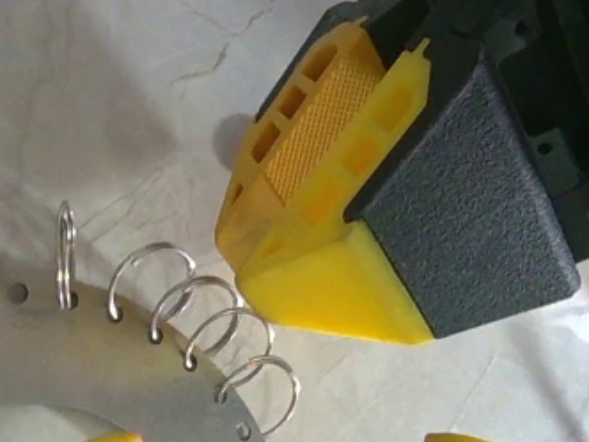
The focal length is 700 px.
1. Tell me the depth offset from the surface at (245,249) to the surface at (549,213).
-23 mm
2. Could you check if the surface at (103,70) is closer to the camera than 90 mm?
no
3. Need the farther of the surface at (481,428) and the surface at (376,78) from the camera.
the surface at (481,428)
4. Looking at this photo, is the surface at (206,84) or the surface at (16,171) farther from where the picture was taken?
the surface at (206,84)
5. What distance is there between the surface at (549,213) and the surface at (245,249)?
66 mm
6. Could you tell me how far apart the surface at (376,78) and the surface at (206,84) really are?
60 mm
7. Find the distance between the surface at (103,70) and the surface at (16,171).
39 mm
